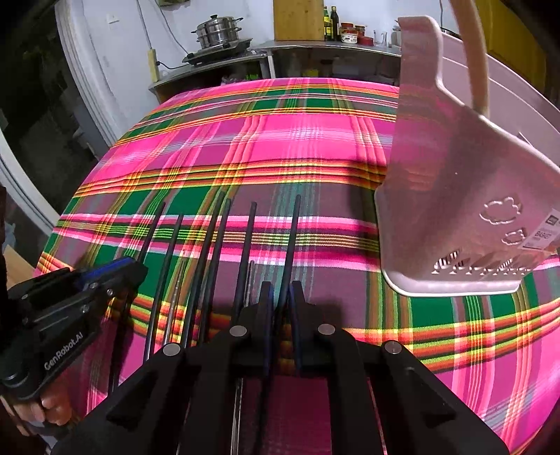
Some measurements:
Find out if the pink utensil basket at (455, 196) is farther than 20 mm from the camera
Answer yes or no.
yes
Say whether point (271, 230) is located less than 90 mm from the camera that shot this. Answer yes or no.
no
I want to know how far point (115, 163) is from the camera. (Unit: mm)
about 273 mm
Depth estimate for point (359, 392), please. (Unit: mm)
about 48 mm
Which is the far one, point (262, 272) or point (282, 187)?
point (282, 187)
